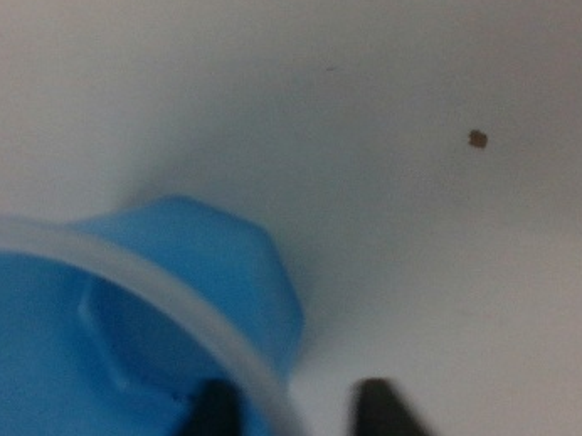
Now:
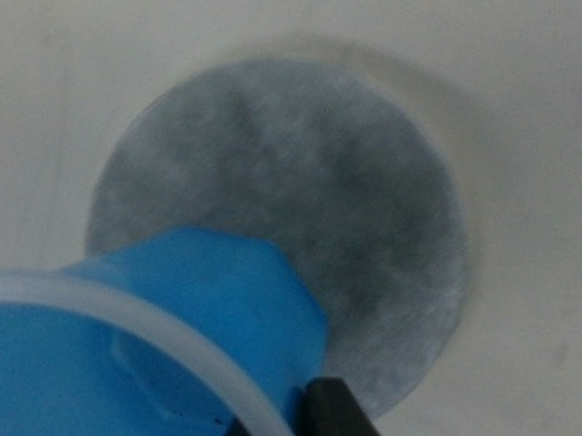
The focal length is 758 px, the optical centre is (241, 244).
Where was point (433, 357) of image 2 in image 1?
out of view
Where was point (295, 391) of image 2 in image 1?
on the gripper
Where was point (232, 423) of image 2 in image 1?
on the gripper
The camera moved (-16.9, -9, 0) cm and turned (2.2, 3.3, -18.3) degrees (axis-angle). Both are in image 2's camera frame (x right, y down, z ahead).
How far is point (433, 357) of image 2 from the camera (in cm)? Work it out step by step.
In image 1: out of view, so can't triangulate
Depth: about 16.3 cm
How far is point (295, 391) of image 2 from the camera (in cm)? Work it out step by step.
In image 1: it moves with the camera, so can't triangulate
Depth: about 11.9 cm
